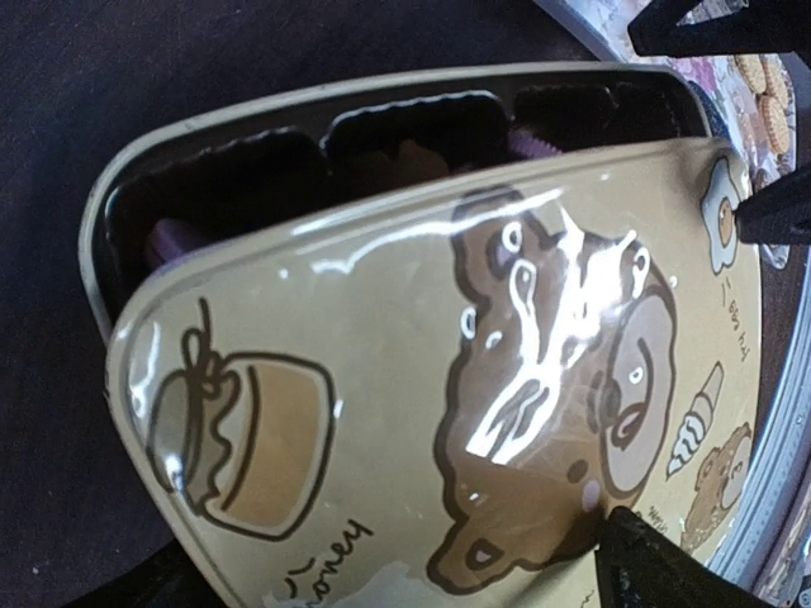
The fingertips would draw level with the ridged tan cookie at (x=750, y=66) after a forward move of 9 in.
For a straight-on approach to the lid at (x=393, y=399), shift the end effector 0 in to the left and 2 in up.
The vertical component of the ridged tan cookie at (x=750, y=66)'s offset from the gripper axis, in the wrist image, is 7 in up.
